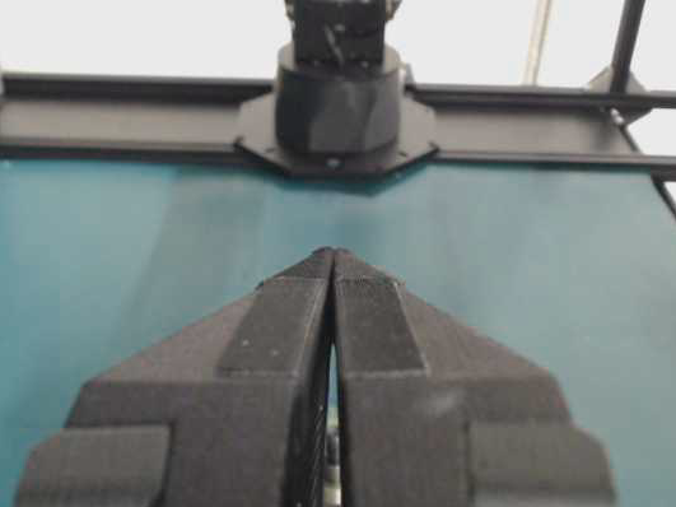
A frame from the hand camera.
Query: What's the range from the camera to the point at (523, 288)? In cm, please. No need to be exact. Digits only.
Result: 60
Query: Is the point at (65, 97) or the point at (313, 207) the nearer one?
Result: point at (313, 207)
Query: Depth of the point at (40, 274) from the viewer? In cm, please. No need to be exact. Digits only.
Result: 61
